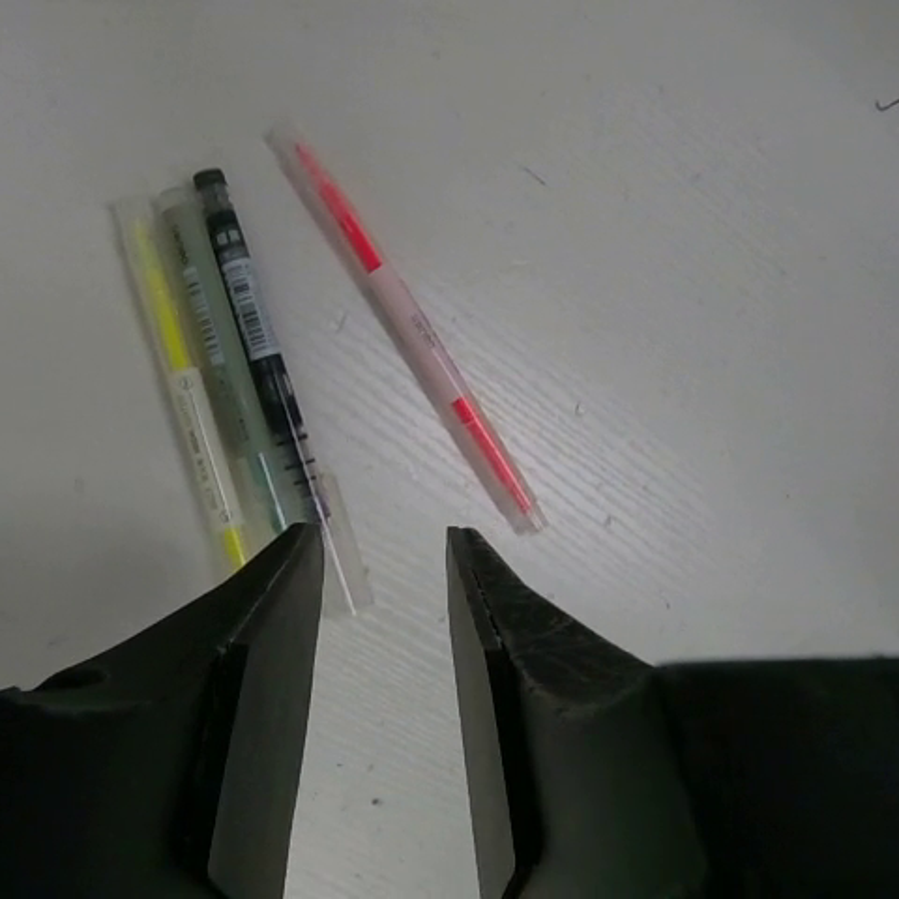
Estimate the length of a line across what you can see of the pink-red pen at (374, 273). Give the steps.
True size ≈ 15.4 cm
Endpoints: (280, 125), (538, 530)
Size in the image = √((538 − 280)² + (530 − 125)²) = 480 px
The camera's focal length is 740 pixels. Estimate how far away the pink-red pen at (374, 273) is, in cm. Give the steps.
Distance from the camera = focal length × true size ÷ size in the image = 740 × 15.4 ÷ 480 = 23.7 cm
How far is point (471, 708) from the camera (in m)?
0.097
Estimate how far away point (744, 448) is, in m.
0.276
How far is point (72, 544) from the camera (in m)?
0.207
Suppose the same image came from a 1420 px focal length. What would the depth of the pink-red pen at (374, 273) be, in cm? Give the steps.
Distance from the camera = focal length × true size ÷ size in the image = 1420 × 15.4 ÷ 480 = 45.6 cm
